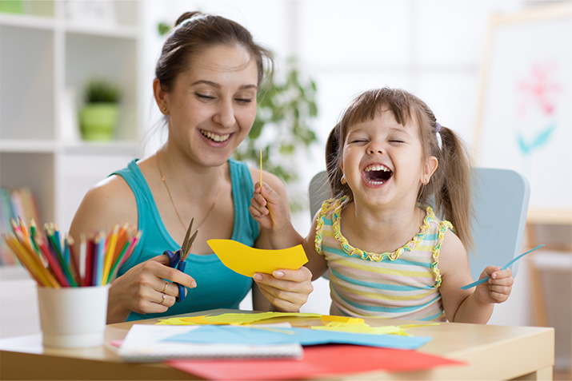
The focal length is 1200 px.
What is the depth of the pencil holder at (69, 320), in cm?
132.6
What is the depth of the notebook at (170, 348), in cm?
126.3
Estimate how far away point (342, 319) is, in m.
1.451
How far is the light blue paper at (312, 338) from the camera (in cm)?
132.4
